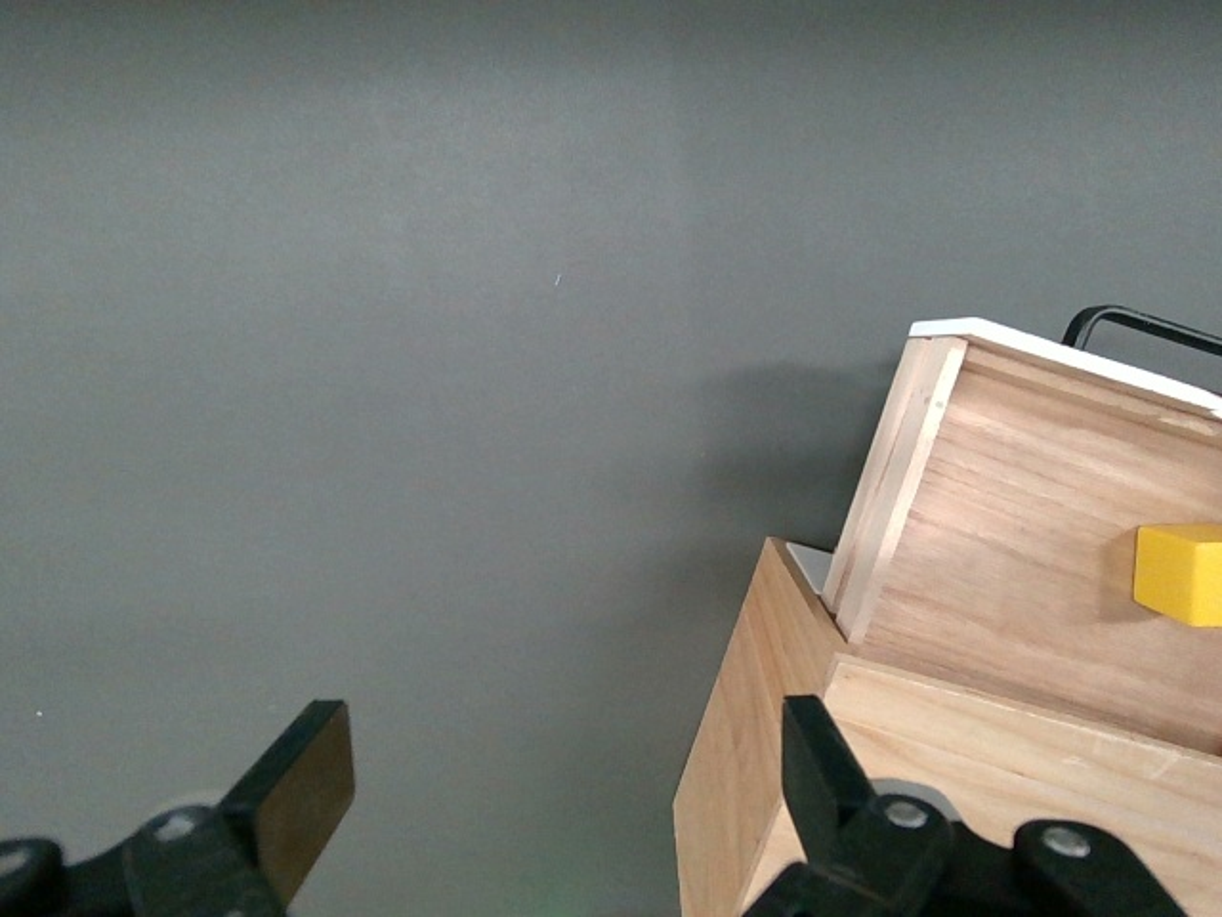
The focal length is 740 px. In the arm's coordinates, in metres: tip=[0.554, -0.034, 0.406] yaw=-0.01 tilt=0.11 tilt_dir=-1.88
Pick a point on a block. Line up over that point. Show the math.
Block: pixel (1180, 574)
Where the gripper would land: (621, 441)
Error right in the image ≈ 0.321 m
Error up in the image ≈ -0.055 m
Image right, in the arm's axes = (cos(yaw), sin(yaw)) = (cos(-0.01), sin(-0.01)) = (1.000, -0.010)
Image up, in the arm's axes = (-sin(yaw), cos(yaw)) = (0.010, 1.000)
Move = error right × image right + error up × image up = 0.321 × (1.000, -0.010) + (-0.055) × (0.010, 1.000) = (0.320, -0.058) m
Goal = tip + move = (0.554, -0.034) + (0.320, -0.058) = (0.874, -0.092) m
Length of the move = √(0.320² + (-0.058)²) = 0.325 m
Lined up to begin with (within 0.02 m)? 0.325 ≥ 0.02, so no
